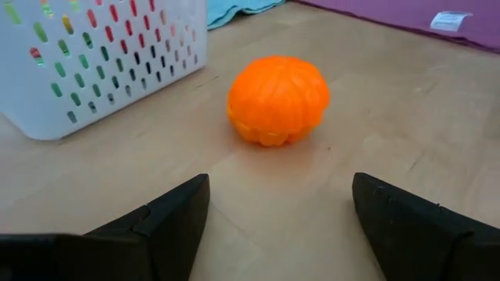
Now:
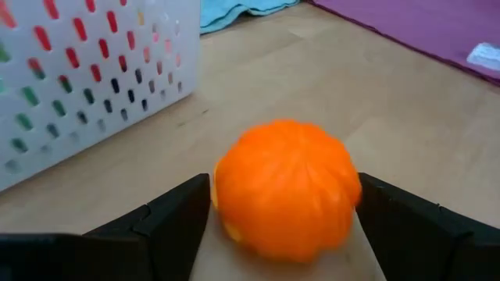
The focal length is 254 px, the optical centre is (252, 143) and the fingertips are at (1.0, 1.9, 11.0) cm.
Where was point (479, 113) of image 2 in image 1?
[438, 62]
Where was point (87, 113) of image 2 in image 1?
[118, 79]
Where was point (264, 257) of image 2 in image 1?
[266, 145]
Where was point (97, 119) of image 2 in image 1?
[125, 84]
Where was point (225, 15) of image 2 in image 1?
[224, 15]
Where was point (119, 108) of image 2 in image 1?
[140, 77]
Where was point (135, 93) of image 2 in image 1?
[151, 66]
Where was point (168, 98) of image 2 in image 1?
[176, 73]
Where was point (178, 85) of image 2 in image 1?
[182, 63]
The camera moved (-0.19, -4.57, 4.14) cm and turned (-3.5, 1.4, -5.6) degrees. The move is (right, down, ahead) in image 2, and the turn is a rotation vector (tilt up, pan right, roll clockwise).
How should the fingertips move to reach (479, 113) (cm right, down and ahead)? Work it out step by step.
Match in image 1: (438, 62)
Lens distortion: small
Corrected for the turn = (438, 62) rotated by (3.5, -1.4, 5.6) degrees = (440, 65)
Parallax in y = 65 - 113 = -48 px
Pixels from centre = 65 - 143 = -78 px
Depth = (focal length * move down - pixels from centre * move ahead) / parallax = (254 * (-4.57) - (-78) * 4.14) / (-48) = (-1160.78 - (-322.92)) / (-48) = -837.86 / (-48) = 17.5 cm
Right of the camera ≈ 15.9 cm
Down from the camera ≈ -2.1 cm
Offset = (right, down, depth) - fingertips = (15.9, -2.1, 17.5) - (1.0, 1.9, 11.0) = (14.9, -4.0, 6.5) cm
Between the fingers? no
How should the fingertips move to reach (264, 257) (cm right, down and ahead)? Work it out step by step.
Match in image 1: (266, 145)
Lens distortion: small
Corrected for the turn = (266, 145) rotated by (3.5, -1.4, 5.6) degrees = (260, 131)
Parallax in y = 131 - 257 = -126 px
Pixels from centre = 131 - 143 = -12 px
Depth = (focal length * move down - pixels from centre * move ahead) / parallax = (254 * (-4.57) - (-12) * 4.14) / (-126) = (-1160.78 - (-49.68)) / (-126) = -1111.1 / (-126) = 8.8 cm
Right of the camera = (x - centre x) * depth / focal length = (264 - 252) * 8.8 / 254 = 0.4 cm
Down from the camera = (y - centre y) * depth / focal length = (257 - 143) * 8.8 / 254 = 3.9 cm
Offset = (right, down, depth) - fingertips = (0.4, 3.9, 8.8) - (1.0, 1.9, 11.0) = (-0.6, 2.0, -2.2) cm
Between the fingers? maybe
